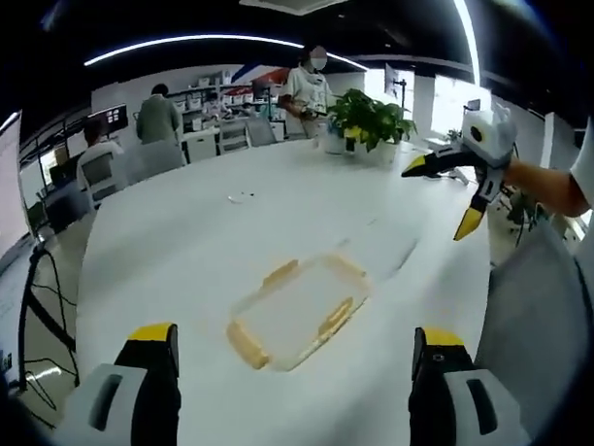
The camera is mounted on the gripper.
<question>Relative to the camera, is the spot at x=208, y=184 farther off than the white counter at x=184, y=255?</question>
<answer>yes</answer>
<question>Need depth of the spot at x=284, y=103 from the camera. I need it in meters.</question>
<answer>about 1.466 meters</answer>
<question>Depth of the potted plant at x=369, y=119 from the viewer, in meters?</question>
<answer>about 0.707 meters</answer>
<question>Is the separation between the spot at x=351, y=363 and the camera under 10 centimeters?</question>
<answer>no</answer>
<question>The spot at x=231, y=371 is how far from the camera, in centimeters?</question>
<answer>about 17.3 centimeters</answer>
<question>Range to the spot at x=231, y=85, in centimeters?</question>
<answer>about 457.3 centimeters</answer>
